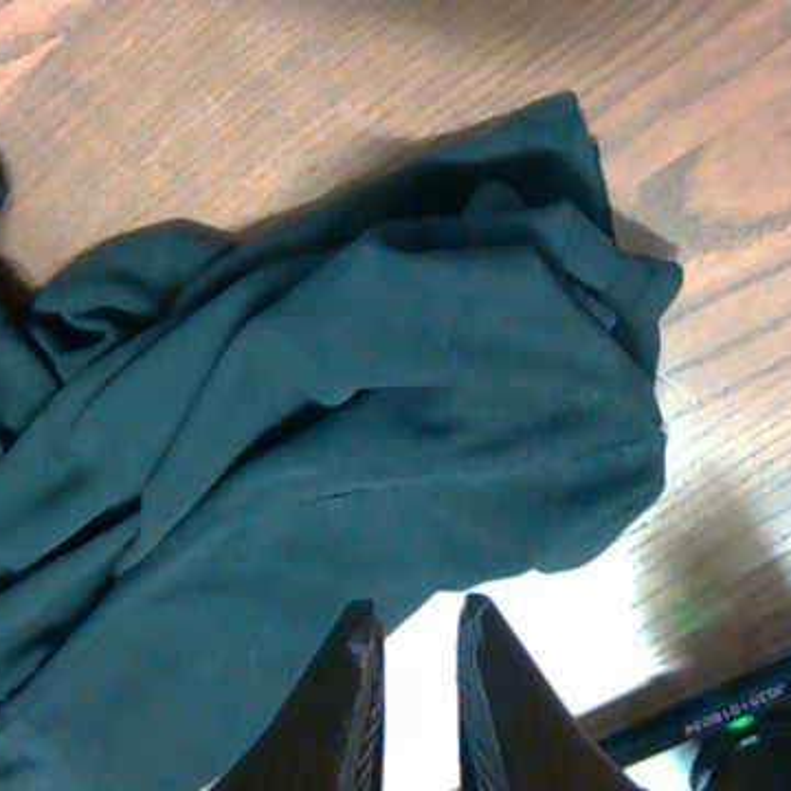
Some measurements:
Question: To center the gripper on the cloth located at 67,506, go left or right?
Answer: Left.

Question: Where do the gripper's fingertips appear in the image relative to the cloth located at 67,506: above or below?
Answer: Below.

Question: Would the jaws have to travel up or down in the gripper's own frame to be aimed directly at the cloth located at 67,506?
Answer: Down.

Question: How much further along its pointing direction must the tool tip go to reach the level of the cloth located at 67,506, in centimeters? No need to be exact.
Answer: 20 centimeters.

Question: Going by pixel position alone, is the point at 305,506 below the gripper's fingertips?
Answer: No.

